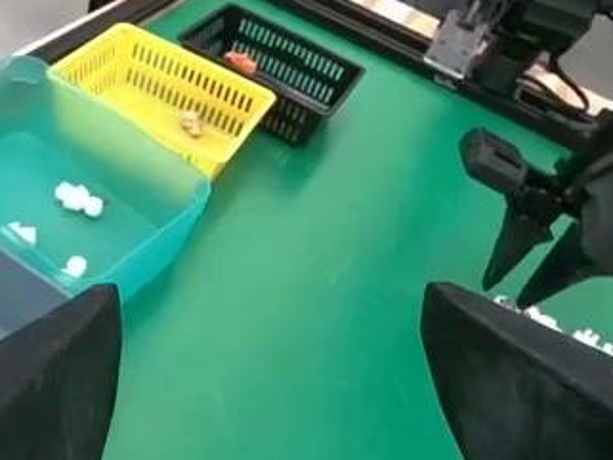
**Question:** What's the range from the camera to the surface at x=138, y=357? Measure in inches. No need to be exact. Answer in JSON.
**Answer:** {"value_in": 15}

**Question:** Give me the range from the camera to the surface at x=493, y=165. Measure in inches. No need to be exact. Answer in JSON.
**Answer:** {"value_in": 17}

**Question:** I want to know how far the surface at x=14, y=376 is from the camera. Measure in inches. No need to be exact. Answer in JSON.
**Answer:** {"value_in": 3}

